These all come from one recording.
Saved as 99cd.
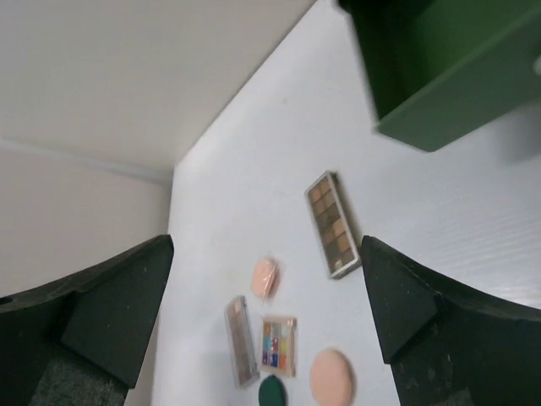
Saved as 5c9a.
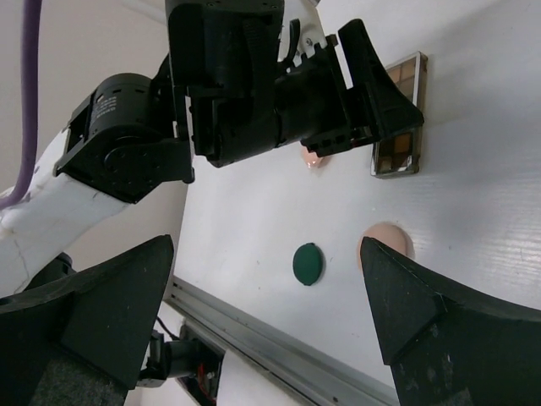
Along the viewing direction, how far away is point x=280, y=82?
The z-distance from the camera to point x=280, y=82 is 25.5cm.
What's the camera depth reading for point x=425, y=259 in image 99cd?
Point x=425, y=259 in image 99cd appears at a camera distance of 30.1cm.
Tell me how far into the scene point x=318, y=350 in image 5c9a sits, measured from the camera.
The camera's distance to point x=318, y=350 in image 5c9a comes out to 39.5cm.
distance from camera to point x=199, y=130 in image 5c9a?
The depth at point x=199, y=130 in image 5c9a is 23.6cm.
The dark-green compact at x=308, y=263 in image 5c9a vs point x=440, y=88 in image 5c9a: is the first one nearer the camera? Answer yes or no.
No.
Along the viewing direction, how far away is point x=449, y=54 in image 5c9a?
Relative to the camera, point x=449, y=54 in image 5c9a sits at a depth of 32.2cm.
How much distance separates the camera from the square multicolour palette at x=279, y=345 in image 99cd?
In camera coordinates, the square multicolour palette at x=279, y=345 in image 99cd has a depth of 44.3cm.
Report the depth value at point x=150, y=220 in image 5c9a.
Measured from the camera, point x=150, y=220 in image 5c9a is 87.4cm away.
